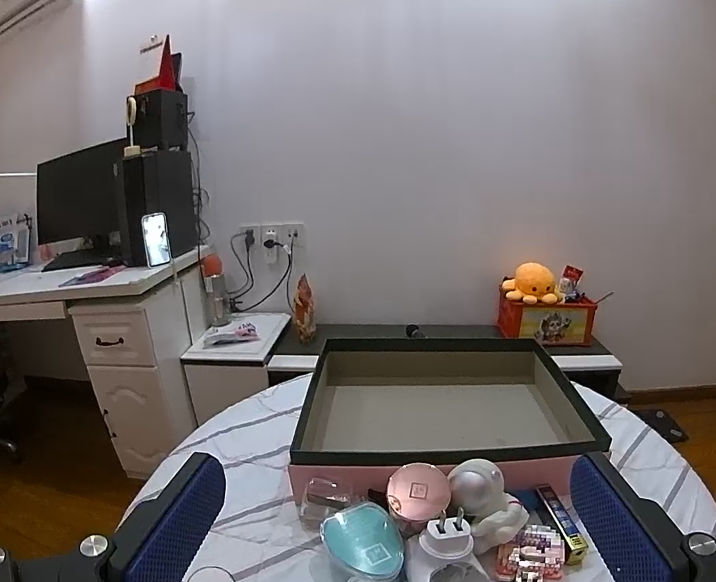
which of the empty box located at (445, 407) and the point at (523, 464) does the camera see from farther away
Answer 'not visible' if you can't see it.
=> The empty box located at (445, 407) is deeper.
Where in the image can you see the red box? Answer 'not visible' if you can't see it.
=> (547, 309)
Work out which of the point at (603, 576) and the point at (697, 417) is closer to the camera.
=> Closer: the point at (603, 576)
The white plug located at (450, 550) — depth? Answer 'not visible' if you can't see it.
=> 23.0 cm.
Say how far the point at (164, 436) is from the point at (40, 243).
=> Around 104.8 cm.
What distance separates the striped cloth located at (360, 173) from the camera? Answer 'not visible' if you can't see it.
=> not visible
